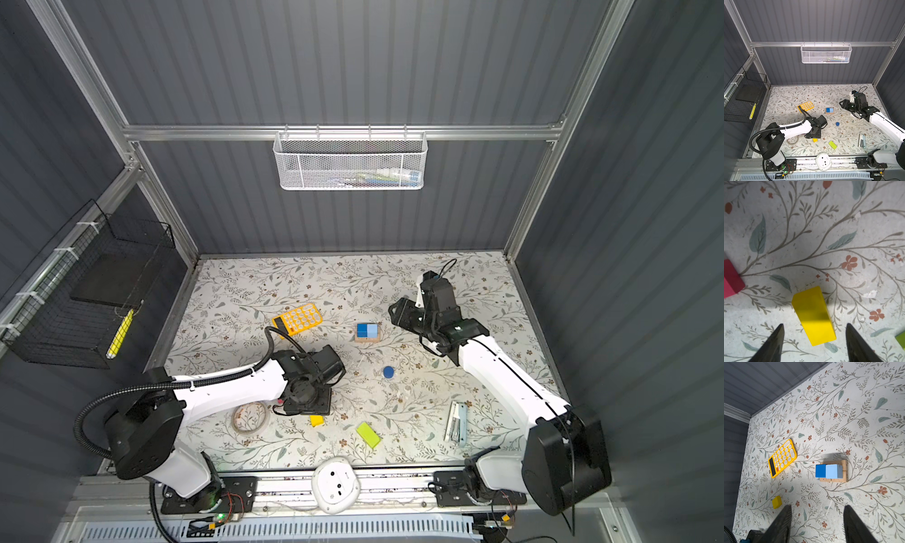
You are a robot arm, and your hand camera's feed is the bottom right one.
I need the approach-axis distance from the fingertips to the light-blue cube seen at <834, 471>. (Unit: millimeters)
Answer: About 135 mm along the axis.
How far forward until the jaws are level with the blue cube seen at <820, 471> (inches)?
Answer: 6.0 in or so.
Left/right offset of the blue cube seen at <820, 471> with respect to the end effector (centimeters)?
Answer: My estimate is 1.0 cm right.
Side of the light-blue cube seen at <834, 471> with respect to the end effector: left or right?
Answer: The answer is right.
